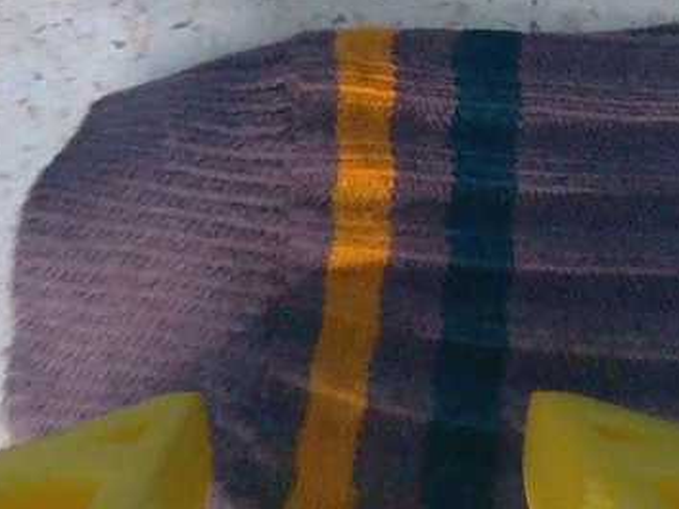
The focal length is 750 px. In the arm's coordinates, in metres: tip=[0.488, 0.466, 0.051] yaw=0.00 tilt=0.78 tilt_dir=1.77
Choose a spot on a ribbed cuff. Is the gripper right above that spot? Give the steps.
Ribbed cuff: at (179, 260)
Spot straight below the gripper: (391, 423)
Offset right in the picture: about -0.032 m
Offset up in the picture: about 0.024 m
Picture right, in the arm's axes = (cos(yaw), sin(yaw)) = (cos(0.00), sin(0.00)) = (1.000, 0.000)
Picture up, in the arm's axes = (-sin(yaw), cos(yaw)) = (0.000, 1.000)
Move = offset right * picture right + offset up * picture up = -0.032 * (1.000, 0.000) + 0.024 * (0.000, 1.000) = (-0.032, 0.024) m
New position = tip + move = (0.488, 0.466) + (-0.032, 0.024) = (0.456, 0.490) m
Length of the move = sqrt((-0.032)^2 + 0.024^2) = 0.040 m
Lined up (within 0.02 m)? 0.040 >= 0.02, so no
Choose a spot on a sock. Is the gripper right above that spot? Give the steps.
Sock: at (660, 200)
Spot straight below the gripper: (391, 423)
Offset right in the picture: about 0.041 m
Offset up in the picture: about 0.031 m
Picture right, in the arm's axes = (cos(yaw), sin(yaw)) = (cos(0.00), sin(0.00)) = (1.000, 0.000)
Picture up, in the arm's axes = (-sin(yaw), cos(yaw)) = (0.000, 1.000)
Move = offset right * picture right + offset up * picture up = 0.041 * (1.000, 0.000) + 0.031 * (0.000, 1.000) = (0.041, 0.031) m
New position = tip + move = (0.488, 0.466) + (0.041, 0.031) = (0.529, 0.497) m
Length of the move = sqrt(0.041^2 + 0.031^2) = 0.051 m
Lined up (within 0.02 m)? 0.051 >= 0.02, so no
